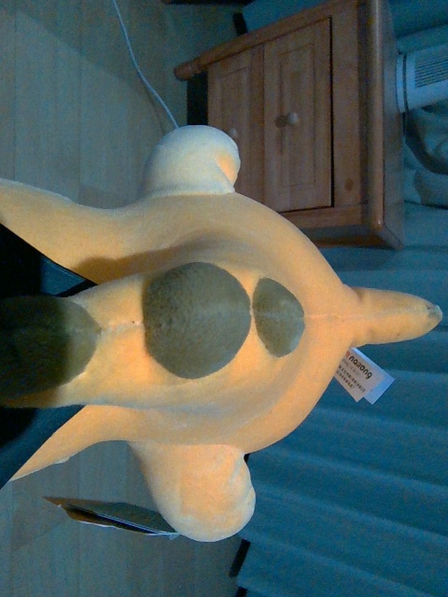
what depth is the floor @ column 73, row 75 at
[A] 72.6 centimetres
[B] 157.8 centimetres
A
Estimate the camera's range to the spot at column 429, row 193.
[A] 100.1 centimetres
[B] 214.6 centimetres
A
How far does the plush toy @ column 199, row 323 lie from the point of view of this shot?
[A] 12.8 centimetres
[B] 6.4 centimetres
B
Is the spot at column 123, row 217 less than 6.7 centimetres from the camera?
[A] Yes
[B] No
B
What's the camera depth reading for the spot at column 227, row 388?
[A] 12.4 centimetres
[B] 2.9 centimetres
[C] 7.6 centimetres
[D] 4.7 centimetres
C
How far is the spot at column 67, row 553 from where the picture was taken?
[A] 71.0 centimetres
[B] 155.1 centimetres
A
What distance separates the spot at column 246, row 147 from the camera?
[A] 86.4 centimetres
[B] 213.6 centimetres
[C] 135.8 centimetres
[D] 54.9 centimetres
A
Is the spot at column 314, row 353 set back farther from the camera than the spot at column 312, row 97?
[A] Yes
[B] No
B
